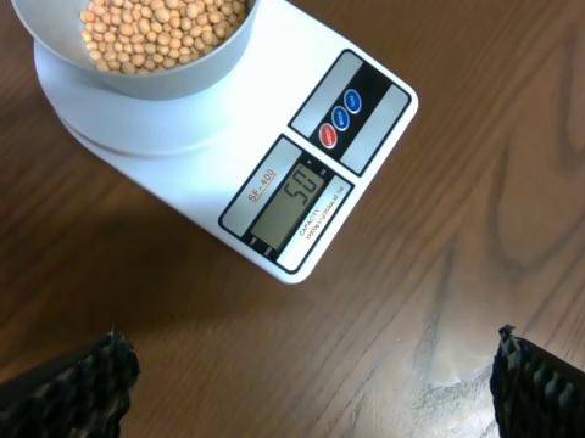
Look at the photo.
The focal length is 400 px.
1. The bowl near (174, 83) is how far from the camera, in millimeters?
195 millimeters.
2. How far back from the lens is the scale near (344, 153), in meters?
0.24 meters.
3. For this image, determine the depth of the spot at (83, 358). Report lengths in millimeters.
84 millimeters.
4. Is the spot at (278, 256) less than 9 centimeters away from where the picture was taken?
No.
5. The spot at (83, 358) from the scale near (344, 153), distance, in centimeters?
19 centimeters.
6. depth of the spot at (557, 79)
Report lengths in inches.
11 inches.
